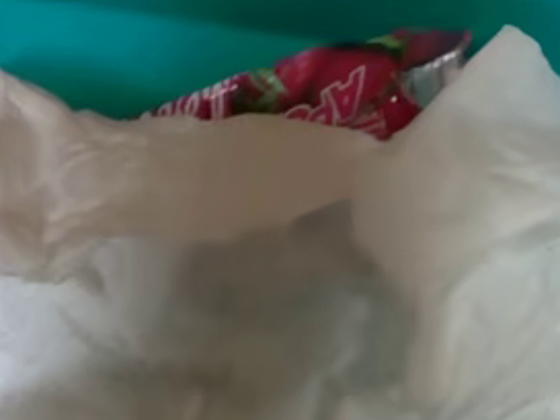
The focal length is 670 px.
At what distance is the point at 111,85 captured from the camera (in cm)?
13.2

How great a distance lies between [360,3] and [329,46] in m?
0.010

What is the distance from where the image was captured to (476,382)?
8.5cm

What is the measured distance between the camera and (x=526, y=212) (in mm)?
87

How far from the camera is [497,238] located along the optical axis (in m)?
0.086

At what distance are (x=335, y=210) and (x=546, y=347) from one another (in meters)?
0.035

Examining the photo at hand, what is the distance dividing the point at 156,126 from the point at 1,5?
53 mm

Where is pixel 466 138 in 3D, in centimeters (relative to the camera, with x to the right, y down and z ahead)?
(2.7, -1.0, 9.3)

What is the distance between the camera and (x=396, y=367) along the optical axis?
0.089 metres

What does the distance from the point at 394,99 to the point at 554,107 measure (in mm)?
26

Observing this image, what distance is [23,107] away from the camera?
3.83 inches

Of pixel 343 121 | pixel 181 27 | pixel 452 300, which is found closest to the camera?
pixel 452 300

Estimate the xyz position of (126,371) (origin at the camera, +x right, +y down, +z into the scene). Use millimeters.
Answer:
(-20, 22, 95)

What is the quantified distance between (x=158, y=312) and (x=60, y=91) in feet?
0.191

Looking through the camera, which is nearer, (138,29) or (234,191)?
(234,191)

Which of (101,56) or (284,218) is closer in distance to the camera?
(284,218)

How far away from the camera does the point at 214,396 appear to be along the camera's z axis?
0.095 meters

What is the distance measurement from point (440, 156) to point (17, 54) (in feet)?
0.272

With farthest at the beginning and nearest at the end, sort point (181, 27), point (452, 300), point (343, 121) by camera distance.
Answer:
point (181, 27)
point (343, 121)
point (452, 300)

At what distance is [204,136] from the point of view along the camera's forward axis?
0.099 meters

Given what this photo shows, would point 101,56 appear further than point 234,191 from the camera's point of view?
Yes

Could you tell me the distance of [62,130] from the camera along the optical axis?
0.097 m

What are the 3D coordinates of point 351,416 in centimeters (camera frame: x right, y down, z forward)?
(1.0, 2.8, 8.9)
